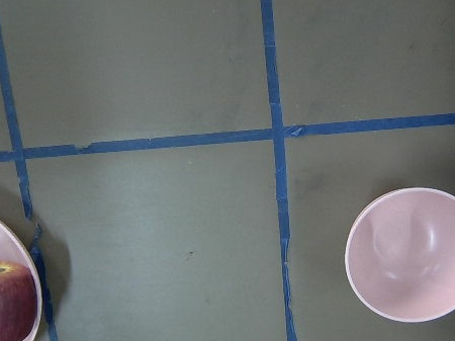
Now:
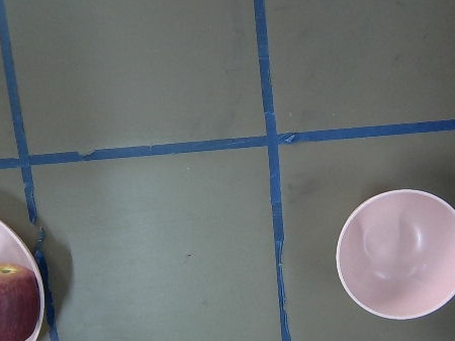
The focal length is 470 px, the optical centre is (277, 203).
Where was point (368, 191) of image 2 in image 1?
[379, 188]
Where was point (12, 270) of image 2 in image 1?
[7, 269]
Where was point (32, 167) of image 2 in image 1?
[27, 161]
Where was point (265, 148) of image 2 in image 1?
[271, 141]
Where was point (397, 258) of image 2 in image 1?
[408, 257]
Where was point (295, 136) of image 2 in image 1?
[302, 129]
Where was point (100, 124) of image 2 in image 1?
[97, 116]
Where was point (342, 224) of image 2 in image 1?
[351, 221]
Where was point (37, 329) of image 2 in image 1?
[35, 328]
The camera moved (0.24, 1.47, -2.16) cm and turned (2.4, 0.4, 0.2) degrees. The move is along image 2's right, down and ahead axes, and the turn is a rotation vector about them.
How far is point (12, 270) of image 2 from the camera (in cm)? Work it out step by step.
Same point in image 1: (7, 269)
Lens distortion: small
Corrected for the turn = (7, 269) rotated by (-2.4, -0.4, -0.2) degrees = (1, 290)
Parallax in y = 290 - 270 = 20 px
Pixels from centre = 290 - 203 = 87 px
Depth = (focal length · move down - pixels from centre · move ahead) / parallax = (470 · 1.47 - 87 · (-2.16)) / 20 = (690.9 - (-187.92)) / 20 = 878.82 / 20 = 43.9 cm
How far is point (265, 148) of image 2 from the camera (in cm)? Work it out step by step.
Same point in image 1: (271, 141)
Lens distortion: small
Corrected for the turn = (271, 141) rotated by (-2.4, -0.4, -0.2) degrees = (268, 161)
Parallax in y = 161 - 148 = 13 px
Pixels from centre = 161 - 203 = -42 px
Depth = (focal length · move down - pixels from centre · move ahead) / parallax = (470 · 1.47 - (-42) · (-2.16)) / 13 = (690.9 - 90.72) / 13 = 600.18 / 13 = 46.2 cm
